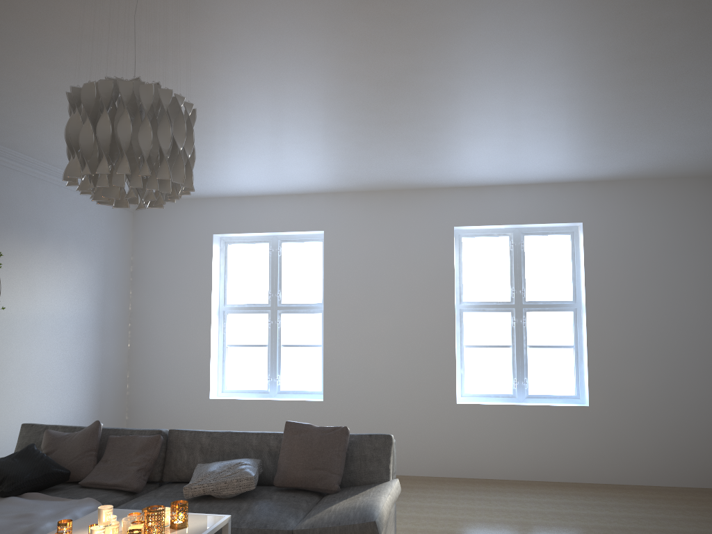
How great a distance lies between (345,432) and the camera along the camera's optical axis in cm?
369

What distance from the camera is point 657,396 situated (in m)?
5.57

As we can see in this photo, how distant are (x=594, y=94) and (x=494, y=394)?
3.25m

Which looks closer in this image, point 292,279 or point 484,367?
point 484,367

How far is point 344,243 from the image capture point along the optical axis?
624cm

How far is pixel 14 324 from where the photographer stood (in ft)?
16.2

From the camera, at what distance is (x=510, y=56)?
320 centimetres

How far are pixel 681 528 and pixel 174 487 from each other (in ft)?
11.4

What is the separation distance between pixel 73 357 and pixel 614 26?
5.08m

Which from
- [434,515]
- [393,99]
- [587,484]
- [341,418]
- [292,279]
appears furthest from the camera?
[292,279]

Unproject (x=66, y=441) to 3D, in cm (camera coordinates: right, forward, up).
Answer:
(-187, 398, -106)

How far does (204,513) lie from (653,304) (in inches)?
173

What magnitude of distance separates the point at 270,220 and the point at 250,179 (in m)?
0.76

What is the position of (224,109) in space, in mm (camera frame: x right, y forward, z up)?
(-844, 3947, 1071)

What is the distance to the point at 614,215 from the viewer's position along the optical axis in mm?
5780

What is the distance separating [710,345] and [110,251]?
5.79 m

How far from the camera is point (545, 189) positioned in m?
5.92

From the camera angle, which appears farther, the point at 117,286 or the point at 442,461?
the point at 117,286

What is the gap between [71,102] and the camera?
1705mm

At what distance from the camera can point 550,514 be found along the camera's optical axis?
4.65m

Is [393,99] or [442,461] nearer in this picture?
[393,99]

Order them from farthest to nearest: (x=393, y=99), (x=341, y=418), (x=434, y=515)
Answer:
(x=341, y=418) > (x=434, y=515) > (x=393, y=99)

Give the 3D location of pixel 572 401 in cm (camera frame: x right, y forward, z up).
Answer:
(207, 589, -119)
